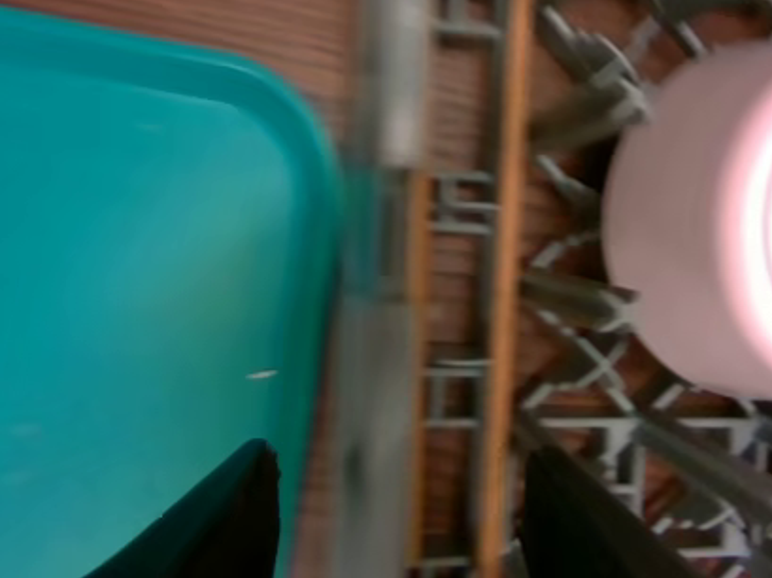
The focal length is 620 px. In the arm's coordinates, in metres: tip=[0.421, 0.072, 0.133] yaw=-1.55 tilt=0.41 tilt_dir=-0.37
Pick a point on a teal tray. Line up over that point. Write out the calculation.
Teal tray: at (70, 206)
Where the gripper would land: (372, 409)
Gap right in the picture ≈ -0.093 m
Gap up in the picture ≈ 0.043 m
Picture right, in the arm's axes = (cos(yaw), sin(yaw)) = (cos(-1.55), sin(-1.55)) = (0.021, -1.000)
Picture up, in the arm's axes = (-sin(yaw), cos(yaw)) = (1.000, 0.021)
Move = gap right × picture right + gap up × picture up = -0.093 × (0.021, -1.000) + 0.043 × (1.000, 0.021) = (0.041, 0.094) m
Goal = tip + move = (0.421, 0.072) + (0.041, 0.094) = (0.462, 0.166) m
Length of the move = √(0.041² + 0.094²) = 0.103 m
Lined up before moving (within 0.02 m)? 0.103 ≥ 0.02, so no
